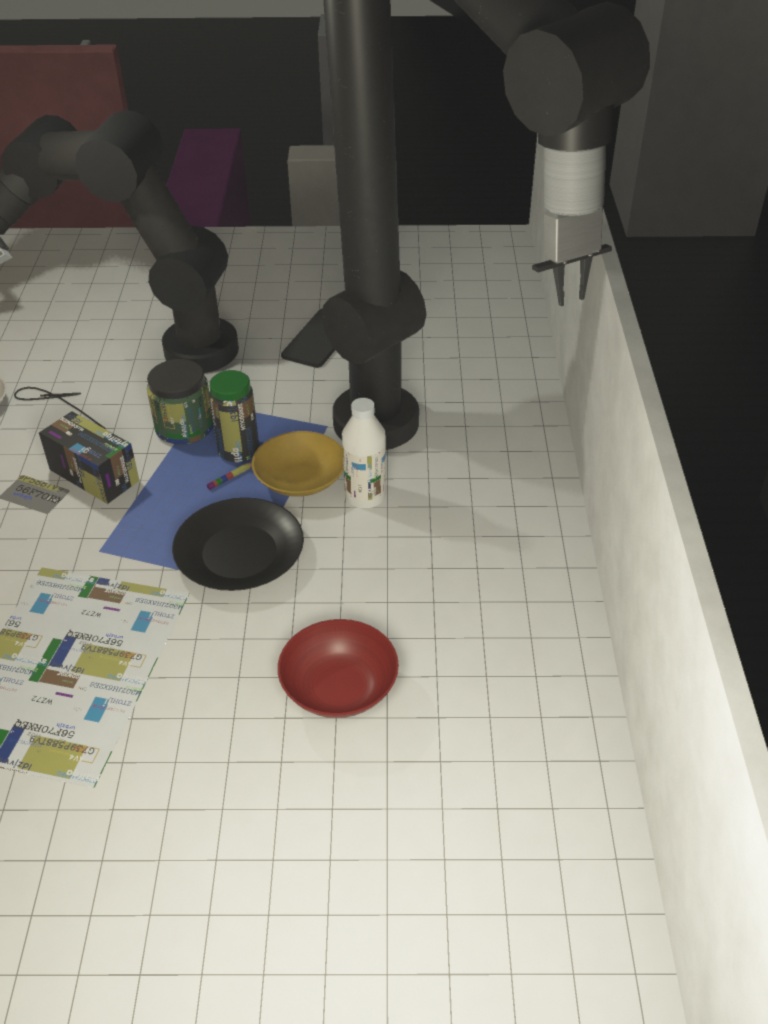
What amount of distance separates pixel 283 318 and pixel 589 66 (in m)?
0.921

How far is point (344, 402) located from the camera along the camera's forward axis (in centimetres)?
162.4

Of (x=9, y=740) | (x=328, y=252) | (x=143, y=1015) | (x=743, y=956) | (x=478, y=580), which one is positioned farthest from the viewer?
(x=328, y=252)

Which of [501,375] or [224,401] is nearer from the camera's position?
[224,401]

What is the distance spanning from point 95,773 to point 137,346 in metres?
0.834

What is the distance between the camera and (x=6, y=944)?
41.54 inches

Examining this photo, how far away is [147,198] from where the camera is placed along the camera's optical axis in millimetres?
1570

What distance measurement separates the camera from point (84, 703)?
1.265 metres

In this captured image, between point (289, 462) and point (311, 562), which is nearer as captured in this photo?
point (311, 562)

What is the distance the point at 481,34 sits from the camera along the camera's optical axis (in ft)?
17.047

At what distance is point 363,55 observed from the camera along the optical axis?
123.0cm

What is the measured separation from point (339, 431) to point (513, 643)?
0.455m

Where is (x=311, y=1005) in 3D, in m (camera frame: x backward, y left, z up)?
(-1.010, 0.068, -0.466)

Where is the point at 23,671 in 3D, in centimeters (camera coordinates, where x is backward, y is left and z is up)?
(-130.0, 43.8, -19.4)

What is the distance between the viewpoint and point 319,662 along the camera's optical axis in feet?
4.260

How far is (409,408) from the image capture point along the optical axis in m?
1.612

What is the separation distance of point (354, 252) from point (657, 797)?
773 mm
